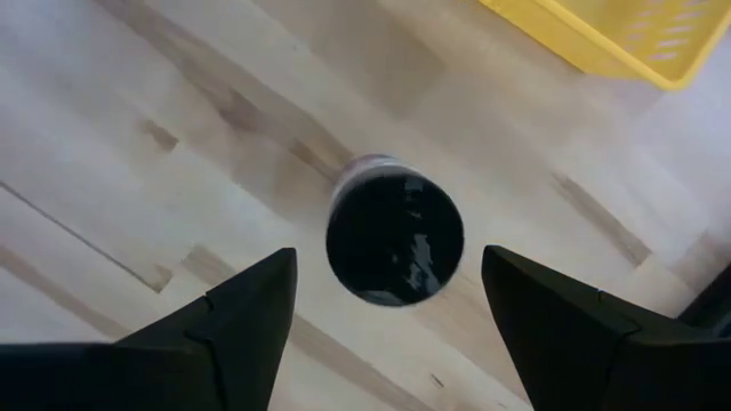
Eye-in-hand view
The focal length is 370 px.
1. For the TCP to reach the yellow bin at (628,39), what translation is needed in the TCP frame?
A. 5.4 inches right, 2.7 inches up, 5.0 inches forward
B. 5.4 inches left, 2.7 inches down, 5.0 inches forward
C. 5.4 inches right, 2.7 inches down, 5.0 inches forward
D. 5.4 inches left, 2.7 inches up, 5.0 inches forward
A.
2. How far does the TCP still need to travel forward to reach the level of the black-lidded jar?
0.3 inches.
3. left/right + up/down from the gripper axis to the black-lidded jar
0.0 inches left, 0.3 inches up.
